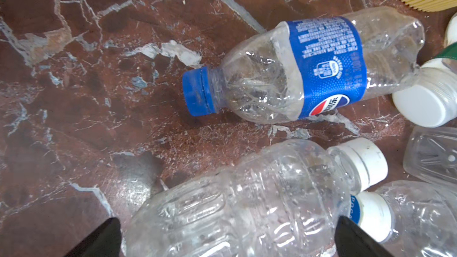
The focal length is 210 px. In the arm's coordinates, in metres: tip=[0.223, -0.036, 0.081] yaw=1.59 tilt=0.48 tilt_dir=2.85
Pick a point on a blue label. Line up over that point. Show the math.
Blue label: pixel (325, 40)
Going straight down, the gripper lands at: (209, 175)
Offset right in the image ≈ 0.068 m
Offset up in the image ≈ 0.090 m
Image right, in the arm's axes = (cos(yaw), sin(yaw)) = (cos(1.59), sin(1.59)) = (-0.019, 1.000)
Image up, in the arm's axes = (-sin(yaw), cos(yaw)) = (-1.000, -0.019)
Move = offset right × image right + offset up × image up = 0.068 × (-0.019, 1.000) + 0.090 × (-1.000, -0.019) = (-0.091, 0.066) m
Goal = tip + move = (0.223, -0.036) + (-0.091, 0.066) = (0.132, 0.030) m
Distance to move = √((-0.091)² + 0.066²) = 0.112 m
Already lined up (within 0.02 m)? 0.112 ≥ 0.02, so no
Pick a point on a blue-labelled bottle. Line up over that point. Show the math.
Blue-labelled bottle: pixel (316, 65)
Going straight down, the gripper lands at: (209, 175)
Offset right in the image ≈ 0.060 m
Offset up in the image ≈ 0.075 m
Image right, in the arm's axes = (cos(yaw), sin(yaw)) = (cos(1.59), sin(1.59)) = (-0.019, 1.000)
Image up, in the arm's axes = (-sin(yaw), cos(yaw)) = (-1.000, -0.019)
Move = offset right × image right + offset up × image up = 0.060 × (-0.019, 1.000) + 0.075 × (-1.000, -0.019) = (-0.076, 0.059) m
Goal = tip + move = (0.223, -0.036) + (-0.076, 0.059) = (0.147, 0.023) m
Distance to move = √((-0.076)² + 0.059²) = 0.096 m
Already lined up (within 0.02 m)? 0.096 ≥ 0.02, so no
